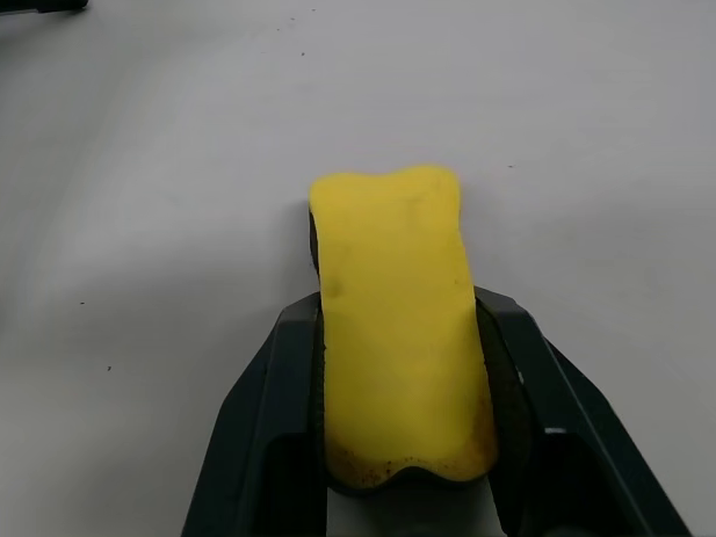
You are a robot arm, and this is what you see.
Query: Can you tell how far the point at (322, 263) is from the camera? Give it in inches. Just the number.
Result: 3.7
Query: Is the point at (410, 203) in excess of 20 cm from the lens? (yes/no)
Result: No.
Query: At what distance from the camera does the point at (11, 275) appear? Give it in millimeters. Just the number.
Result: 109
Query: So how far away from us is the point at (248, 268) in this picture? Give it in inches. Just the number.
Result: 4.5
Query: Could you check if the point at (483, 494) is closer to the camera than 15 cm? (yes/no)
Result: Yes.
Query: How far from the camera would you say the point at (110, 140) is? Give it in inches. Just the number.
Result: 5.3
